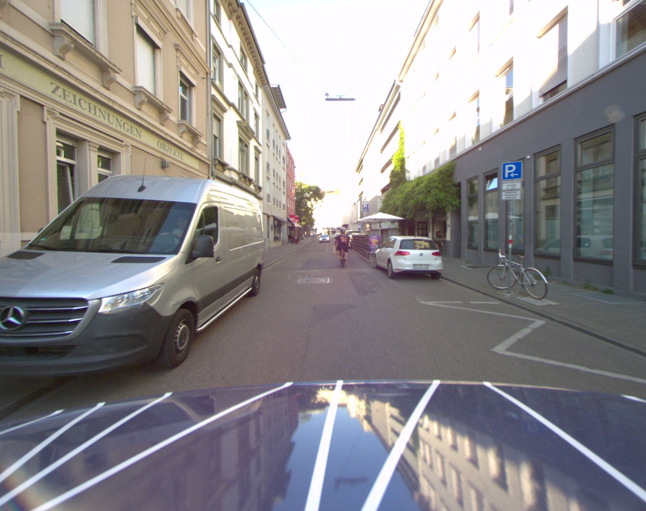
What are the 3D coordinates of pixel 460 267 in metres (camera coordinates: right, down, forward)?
(6.08, 0.53, 12.20)

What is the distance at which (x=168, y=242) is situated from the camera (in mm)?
4906

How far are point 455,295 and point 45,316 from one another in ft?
25.7

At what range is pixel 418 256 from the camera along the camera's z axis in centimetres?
896

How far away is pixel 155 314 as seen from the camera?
10.6 feet

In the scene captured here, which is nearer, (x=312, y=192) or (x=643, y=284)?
(x=643, y=284)

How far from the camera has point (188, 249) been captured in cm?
395

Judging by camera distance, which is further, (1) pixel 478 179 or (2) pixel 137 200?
(1) pixel 478 179

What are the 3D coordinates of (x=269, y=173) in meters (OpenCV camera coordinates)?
(-4.81, -7.57, 26.20)

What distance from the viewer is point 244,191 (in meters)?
18.1

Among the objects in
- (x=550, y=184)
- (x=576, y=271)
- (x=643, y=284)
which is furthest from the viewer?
(x=550, y=184)

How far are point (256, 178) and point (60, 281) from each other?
820 inches

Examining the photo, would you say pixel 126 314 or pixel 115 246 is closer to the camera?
pixel 126 314

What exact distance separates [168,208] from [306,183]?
60.9 m

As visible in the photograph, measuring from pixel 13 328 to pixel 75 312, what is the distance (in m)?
0.44

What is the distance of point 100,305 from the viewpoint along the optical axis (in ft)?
9.45

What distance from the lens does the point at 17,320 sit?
2.66 meters

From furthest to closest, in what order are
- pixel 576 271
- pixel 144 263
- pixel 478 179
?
pixel 478 179 > pixel 576 271 > pixel 144 263

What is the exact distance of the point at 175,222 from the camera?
16.3 ft

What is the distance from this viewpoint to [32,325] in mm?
2688

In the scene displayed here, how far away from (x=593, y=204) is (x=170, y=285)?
964cm

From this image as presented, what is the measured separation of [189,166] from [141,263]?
9197 millimetres

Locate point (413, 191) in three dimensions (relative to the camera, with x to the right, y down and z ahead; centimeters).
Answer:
(560, -391, 1701)
